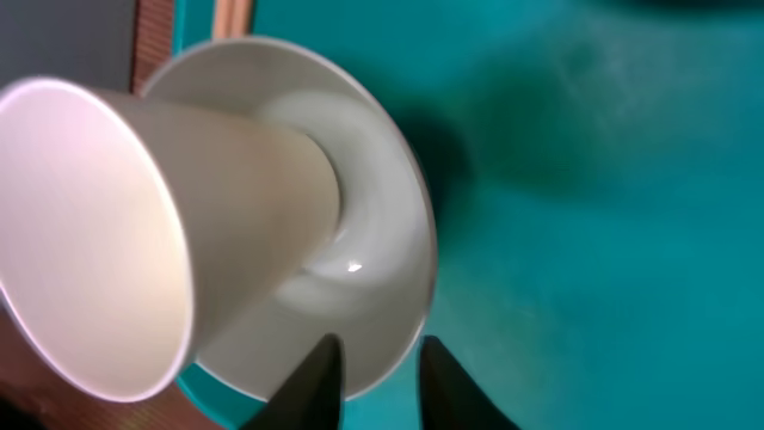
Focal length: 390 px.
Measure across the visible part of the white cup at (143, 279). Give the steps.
Actual size ≈ 7.3 cm
Opposite edges: (118, 400), (179, 105)
Size in the image = √((179 − 118)² + (400 − 105)²) = 301 px
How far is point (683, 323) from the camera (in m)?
0.132
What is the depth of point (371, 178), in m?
0.148
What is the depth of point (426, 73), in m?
0.141
